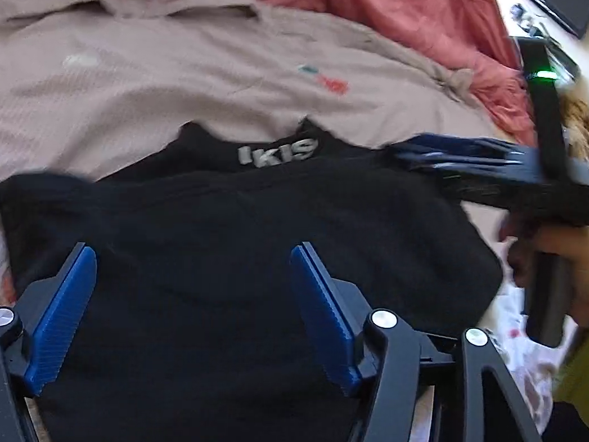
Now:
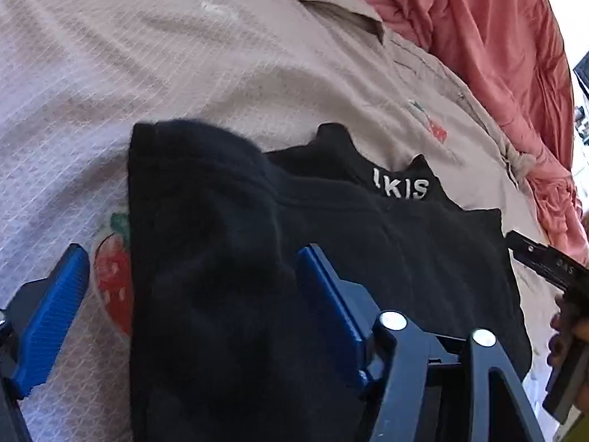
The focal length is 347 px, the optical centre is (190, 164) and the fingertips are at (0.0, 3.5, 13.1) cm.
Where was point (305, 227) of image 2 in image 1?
[147, 225]
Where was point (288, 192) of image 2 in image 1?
[123, 201]
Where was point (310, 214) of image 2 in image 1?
[151, 213]
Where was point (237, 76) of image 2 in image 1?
[89, 116]
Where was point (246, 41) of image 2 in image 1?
[100, 81]
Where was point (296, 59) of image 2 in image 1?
[143, 80]
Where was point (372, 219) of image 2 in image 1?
[222, 197]
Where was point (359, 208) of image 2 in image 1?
[204, 191]
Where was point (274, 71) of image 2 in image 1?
[125, 98]
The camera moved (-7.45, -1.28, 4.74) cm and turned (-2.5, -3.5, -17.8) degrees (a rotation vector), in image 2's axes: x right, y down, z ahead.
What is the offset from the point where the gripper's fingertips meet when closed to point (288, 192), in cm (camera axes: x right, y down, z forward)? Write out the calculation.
In image 1: (123, 201)
Lens distortion: small
Corrected for the turn = (123, 201) rotated by (2.5, 3.5, 17.8) degrees = (139, 167)
Shift in x = 139 - 288 = -149 px
Pixels from centre = 139 - 190 = -51 px
Depth = (focal length · move right - pixels from centre · move ahead) / shift = (347 · (-7.45) - (-51) · 4.74) / (-149) = (-2585.15 - (-241.74)) / (-149) = -2343.41 / (-149) = 15.7 cm
Right of the camera = (x - centre x) · depth / focal length = (288 - 190) · 15.7 / 347 = 4.4 cm
Down from the camera = (y - centre y) · depth / focal length = (192 - 164) · 15.7 / 347 = 1.3 cm
Offset = (right, down, depth) - fingertips = (4.4, 1.3, 15.7) - (0.0, 3.5, 13.1) = (4.4, -2.2, 2.6) cm
Is that point where the fingertips would close? no
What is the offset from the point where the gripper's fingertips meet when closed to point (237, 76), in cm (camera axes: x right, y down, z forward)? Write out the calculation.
In image 1: (89, 116)
Lens distortion: small
Corrected for the turn = (89, 116) rotated by (2.5, 3.5, 17.8) degrees = (132, 76)
Shift in x = 132 - 237 = -105 px
Pixels from centre = 132 - 190 = -58 px
Depth = (focal length · move right - pixels from centre · move ahead) / shift = (347 · (-7.45) - (-58) · 4.74) / (-105) = (-2585.15 - (-274.92)) / (-105) = -2310.23 / (-105) = 22.0 cm
Right of the camera ≈ 3.1 cm
Down from the camera ≈ -5.8 cm
Offset = (right, down, depth) - fingertips = (3.1, -5.8, 22.0) - (0.0, 3.5, 13.1) = (3.1, -9.3, 8.9) cm
Is that point where the fingertips would close? no
